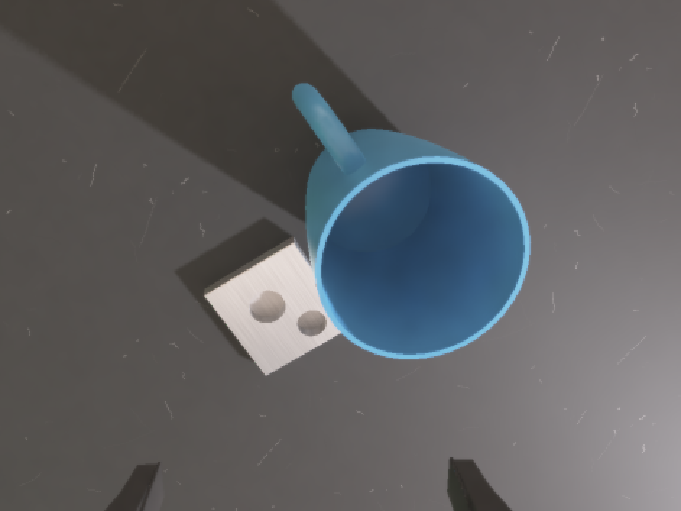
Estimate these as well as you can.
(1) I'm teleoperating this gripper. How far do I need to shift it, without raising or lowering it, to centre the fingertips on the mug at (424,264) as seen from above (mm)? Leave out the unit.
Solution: 55
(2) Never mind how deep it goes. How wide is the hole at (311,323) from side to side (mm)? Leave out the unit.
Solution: 17
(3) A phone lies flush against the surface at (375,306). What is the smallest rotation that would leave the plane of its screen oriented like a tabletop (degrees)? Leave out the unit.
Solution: 87
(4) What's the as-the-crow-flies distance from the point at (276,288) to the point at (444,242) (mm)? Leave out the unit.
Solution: 93
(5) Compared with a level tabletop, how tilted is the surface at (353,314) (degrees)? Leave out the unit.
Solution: 88
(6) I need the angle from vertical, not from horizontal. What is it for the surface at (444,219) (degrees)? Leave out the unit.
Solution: 6
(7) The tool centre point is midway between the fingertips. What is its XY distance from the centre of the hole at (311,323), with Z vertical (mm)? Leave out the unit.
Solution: 63
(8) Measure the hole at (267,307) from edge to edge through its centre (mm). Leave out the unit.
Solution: 20
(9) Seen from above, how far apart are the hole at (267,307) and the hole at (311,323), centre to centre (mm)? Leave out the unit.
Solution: 28
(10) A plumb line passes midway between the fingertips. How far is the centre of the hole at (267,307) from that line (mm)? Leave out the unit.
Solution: 47
